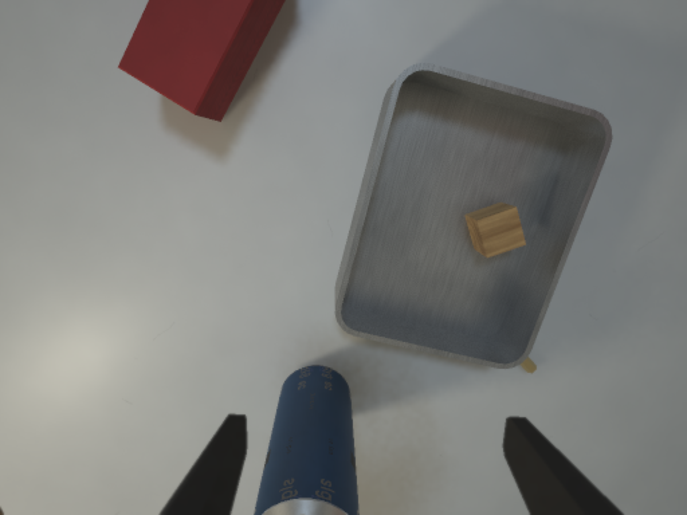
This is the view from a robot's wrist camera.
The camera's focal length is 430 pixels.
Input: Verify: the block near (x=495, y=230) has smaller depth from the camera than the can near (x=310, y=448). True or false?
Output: false
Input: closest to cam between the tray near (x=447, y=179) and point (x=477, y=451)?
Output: the tray near (x=447, y=179)
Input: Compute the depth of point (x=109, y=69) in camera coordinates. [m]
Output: 0.27 meters
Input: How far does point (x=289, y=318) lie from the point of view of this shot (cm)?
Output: 31 centimeters
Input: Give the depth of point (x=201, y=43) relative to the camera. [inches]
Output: 8 inches
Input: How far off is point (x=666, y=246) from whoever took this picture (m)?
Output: 0.30 meters
